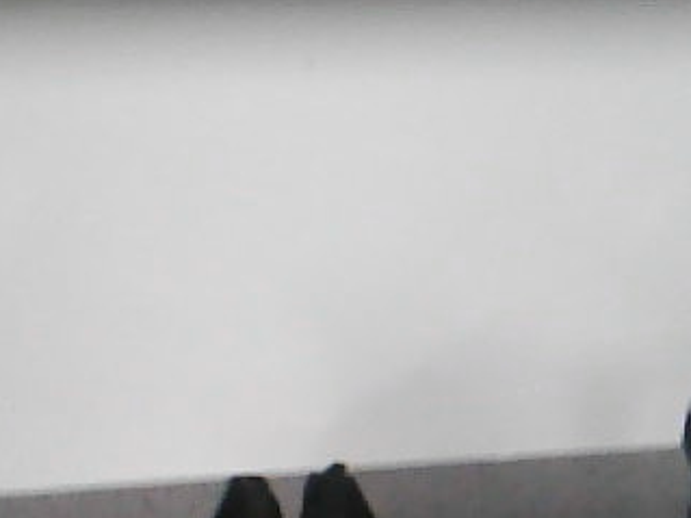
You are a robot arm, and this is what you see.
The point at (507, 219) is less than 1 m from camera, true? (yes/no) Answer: yes
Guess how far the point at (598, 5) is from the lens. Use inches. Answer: about 20.2 in
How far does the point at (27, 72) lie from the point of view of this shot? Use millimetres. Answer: about 464 mm
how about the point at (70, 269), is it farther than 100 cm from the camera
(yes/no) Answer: no
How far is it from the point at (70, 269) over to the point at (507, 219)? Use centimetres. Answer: about 21.6 cm
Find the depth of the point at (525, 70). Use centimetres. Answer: about 51.6 cm
